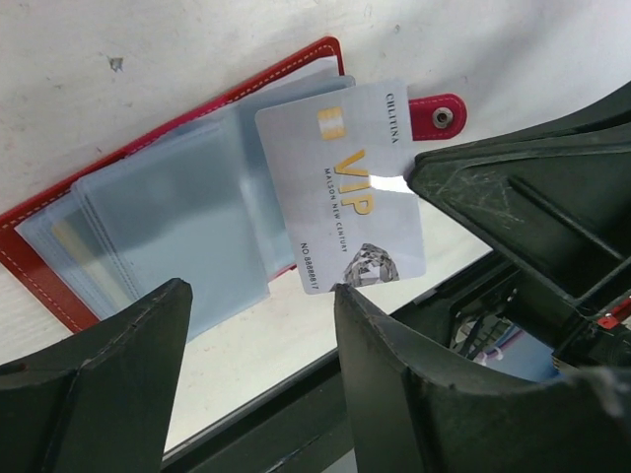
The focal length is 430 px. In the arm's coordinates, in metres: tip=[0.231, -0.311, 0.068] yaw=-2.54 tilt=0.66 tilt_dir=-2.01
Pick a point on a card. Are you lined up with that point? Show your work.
Card: at (333, 135)
Going straight down, the gripper lands at: (203, 232)
Offset right in the picture ~ 0.043 m
Offset up in the picture ~ 0.043 m
Picture right, in the arm's axes = (cos(yaw), sin(yaw)) = (cos(-2.54), sin(-2.54)) = (-0.824, -0.566)
Picture up, in the arm's axes = (-sin(yaw), cos(yaw)) = (0.566, -0.824)
Move = offset right * picture right + offset up * picture up = 0.043 * (-0.824, -0.566) + 0.043 * (0.566, -0.824) = (-0.011, -0.060) m
Target = tip + move = (0.231, -0.311) + (-0.011, -0.060) = (0.220, -0.371) m
Length of the move = sqrt((-0.011)**2 + (-0.060)**2) = 0.061 m
Lined up (within 0.02 m)? 0.061 >= 0.02, so no
